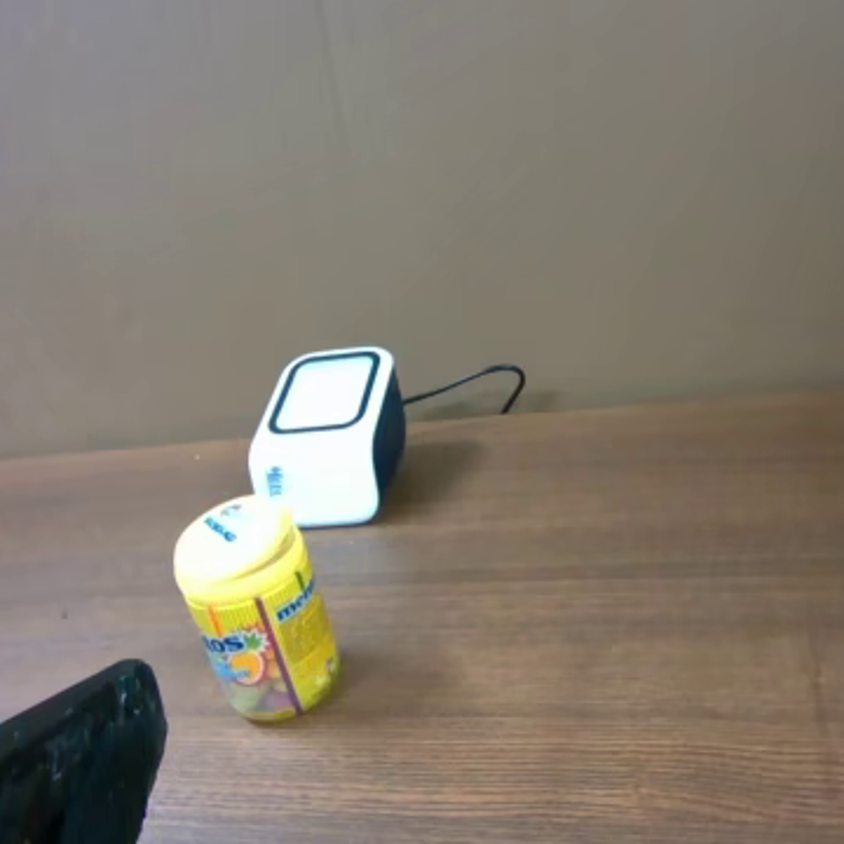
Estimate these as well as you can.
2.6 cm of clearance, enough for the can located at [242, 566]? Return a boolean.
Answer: False
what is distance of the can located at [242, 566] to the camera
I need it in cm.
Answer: ~32.6 cm.
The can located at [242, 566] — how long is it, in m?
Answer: ~0.104 m.
